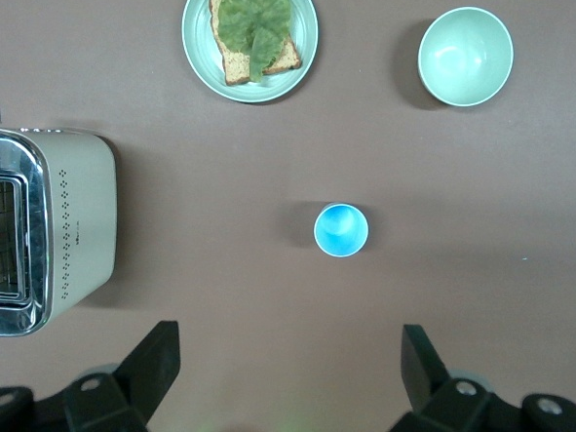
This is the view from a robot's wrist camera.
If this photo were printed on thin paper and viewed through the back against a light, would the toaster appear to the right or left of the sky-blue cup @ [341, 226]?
right

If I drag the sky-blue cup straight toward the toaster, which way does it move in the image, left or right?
left

